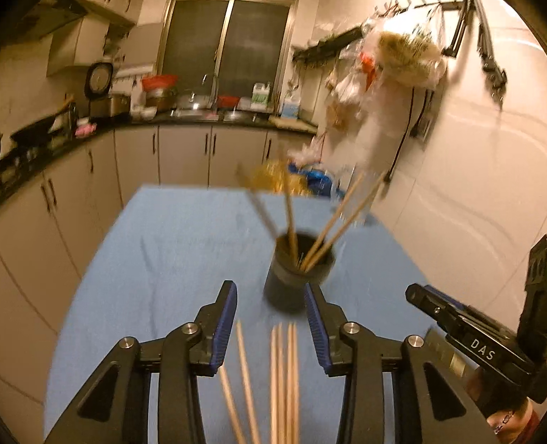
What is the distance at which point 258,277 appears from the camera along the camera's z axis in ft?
1.155

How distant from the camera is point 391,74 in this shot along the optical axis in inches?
19.93

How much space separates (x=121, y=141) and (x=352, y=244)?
1.547 meters

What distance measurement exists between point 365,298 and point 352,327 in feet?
1.055

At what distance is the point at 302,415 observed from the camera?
173 millimetres

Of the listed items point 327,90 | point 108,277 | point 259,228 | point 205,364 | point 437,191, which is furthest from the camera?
point 327,90

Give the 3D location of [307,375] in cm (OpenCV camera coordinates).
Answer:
(4.3, 19.1, 22.0)

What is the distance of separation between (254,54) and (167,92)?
2.774 feet

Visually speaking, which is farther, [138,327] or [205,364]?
[138,327]

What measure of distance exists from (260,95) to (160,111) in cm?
86.6

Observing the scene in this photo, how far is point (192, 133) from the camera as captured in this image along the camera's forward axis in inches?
50.32

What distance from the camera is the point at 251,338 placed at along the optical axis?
0.841 ft

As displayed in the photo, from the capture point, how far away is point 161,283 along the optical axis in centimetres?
29.7

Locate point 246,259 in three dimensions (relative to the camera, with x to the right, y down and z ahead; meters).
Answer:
(-0.049, 0.066, 0.383)

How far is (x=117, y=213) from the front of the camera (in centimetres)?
137.5

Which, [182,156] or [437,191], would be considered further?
[182,156]

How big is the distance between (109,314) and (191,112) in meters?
1.710

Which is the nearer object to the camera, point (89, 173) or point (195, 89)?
point (89, 173)

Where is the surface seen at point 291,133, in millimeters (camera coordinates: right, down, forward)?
(126, -602, 1397)

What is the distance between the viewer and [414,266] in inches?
17.95

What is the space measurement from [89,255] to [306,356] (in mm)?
1378

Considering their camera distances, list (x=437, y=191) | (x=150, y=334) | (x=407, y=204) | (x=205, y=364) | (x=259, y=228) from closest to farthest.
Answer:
1. (x=205, y=364)
2. (x=150, y=334)
3. (x=259, y=228)
4. (x=437, y=191)
5. (x=407, y=204)

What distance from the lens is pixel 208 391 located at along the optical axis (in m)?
0.182
